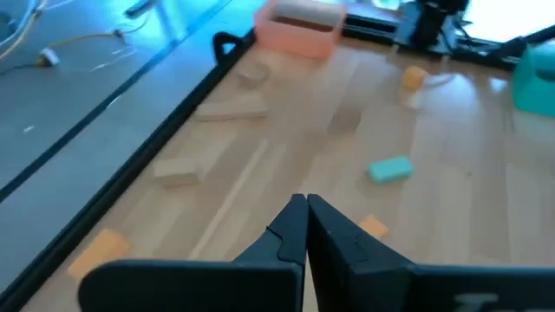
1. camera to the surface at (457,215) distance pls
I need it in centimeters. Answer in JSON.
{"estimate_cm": 38.8}
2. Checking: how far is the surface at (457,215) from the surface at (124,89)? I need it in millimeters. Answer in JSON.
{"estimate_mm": 2233}
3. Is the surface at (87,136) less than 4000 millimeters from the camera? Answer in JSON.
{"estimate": true}
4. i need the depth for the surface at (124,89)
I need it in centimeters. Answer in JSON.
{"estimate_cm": 203.8}
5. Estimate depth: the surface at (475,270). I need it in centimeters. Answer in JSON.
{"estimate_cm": 3.6}
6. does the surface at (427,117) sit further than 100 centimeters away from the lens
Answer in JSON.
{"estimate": false}
